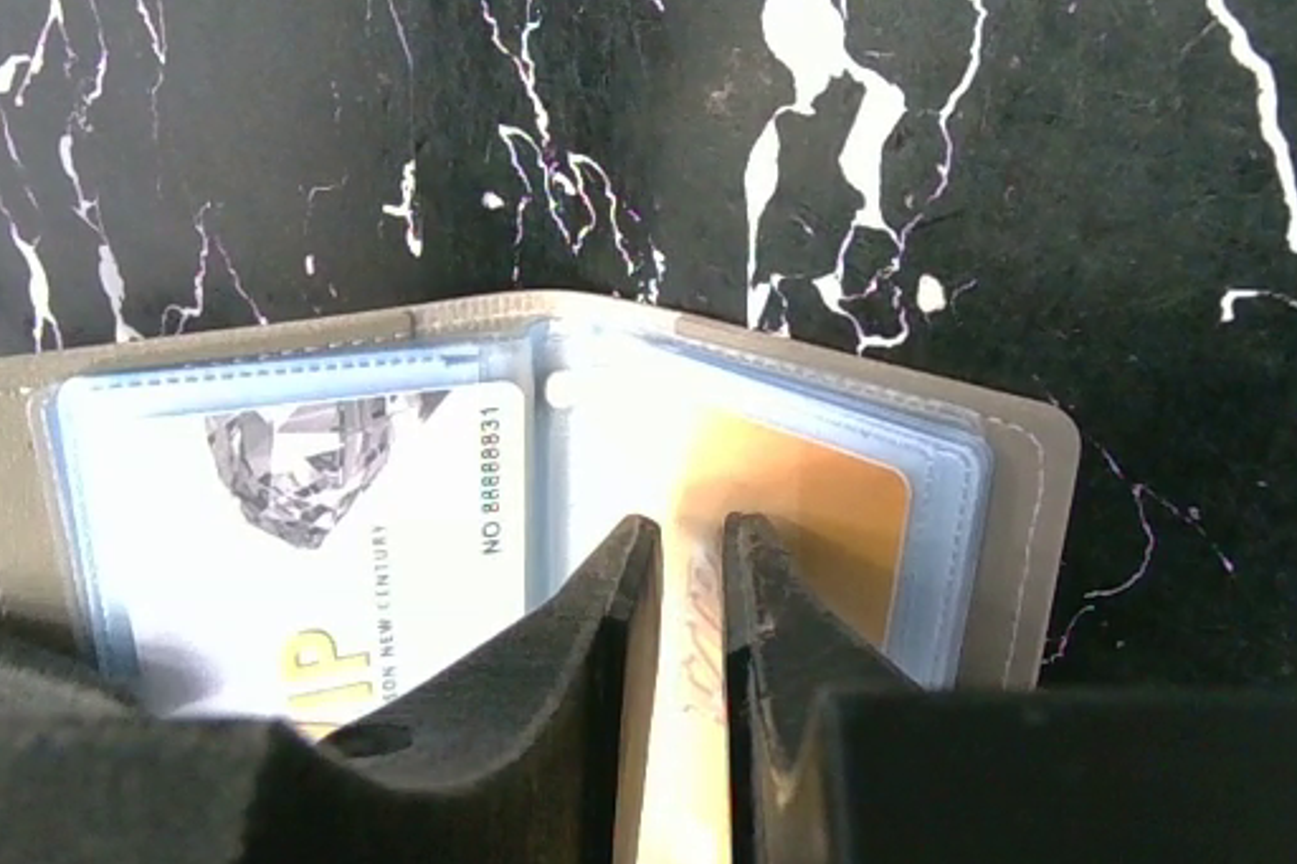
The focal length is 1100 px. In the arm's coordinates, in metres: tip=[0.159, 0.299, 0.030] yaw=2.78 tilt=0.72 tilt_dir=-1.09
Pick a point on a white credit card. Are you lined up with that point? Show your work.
White credit card: pixel (305, 525)
Going straight down, the gripper lands at: (755, 486)
Error right in the image ≈ -0.049 m
Error up in the image ≈ -0.001 m
Image right, in the arm's axes = (cos(yaw), sin(yaw)) = (cos(2.78), sin(2.78)) = (-0.935, 0.354)
Image up, in the arm's axes = (-sin(yaw), cos(yaw)) = (-0.354, -0.935)
Move = error right · image right + error up · image up = -0.049 · (-0.935, 0.354) + (-0.001) · (-0.354, -0.935) = (0.046, -0.016) m
Goal = tip + move = (0.159, 0.299) + (0.046, -0.016) = (0.205, 0.283) m
Length of the move = √(0.046² + (-0.016)²) = 0.049 m
Lined up (within 0.02 m)? 0.049 ≥ 0.02, so no
